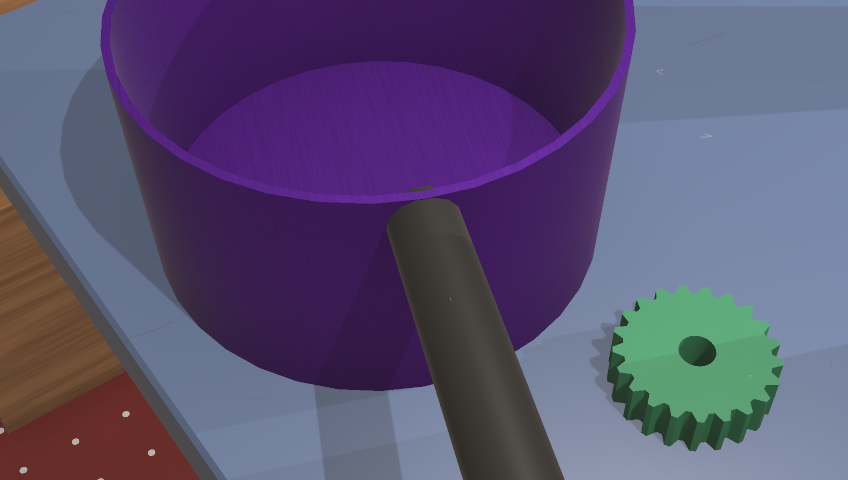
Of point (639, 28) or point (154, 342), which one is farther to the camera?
point (639, 28)

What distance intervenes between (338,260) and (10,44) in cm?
24.5

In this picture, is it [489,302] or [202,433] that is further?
[202,433]

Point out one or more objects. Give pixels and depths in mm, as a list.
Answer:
- pot (372, 136): 499 mm

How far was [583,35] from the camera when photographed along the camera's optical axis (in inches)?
17.95

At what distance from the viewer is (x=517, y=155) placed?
1.613 ft

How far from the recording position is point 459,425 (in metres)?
0.293

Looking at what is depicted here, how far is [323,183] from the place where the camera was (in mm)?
482

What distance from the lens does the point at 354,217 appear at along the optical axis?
35.7 centimetres

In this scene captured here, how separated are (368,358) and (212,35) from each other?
5.86 inches

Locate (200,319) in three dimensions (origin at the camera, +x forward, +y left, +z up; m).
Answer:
(0.437, 0.077, -0.027)

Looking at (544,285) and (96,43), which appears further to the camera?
(96,43)

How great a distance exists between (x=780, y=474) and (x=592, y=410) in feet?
0.205

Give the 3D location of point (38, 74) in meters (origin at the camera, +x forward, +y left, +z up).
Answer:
(0.530, 0.160, 0.069)

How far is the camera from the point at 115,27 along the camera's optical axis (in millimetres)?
410

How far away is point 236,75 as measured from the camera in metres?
0.503

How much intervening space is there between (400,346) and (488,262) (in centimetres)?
4.3

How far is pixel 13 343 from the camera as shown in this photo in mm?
1142
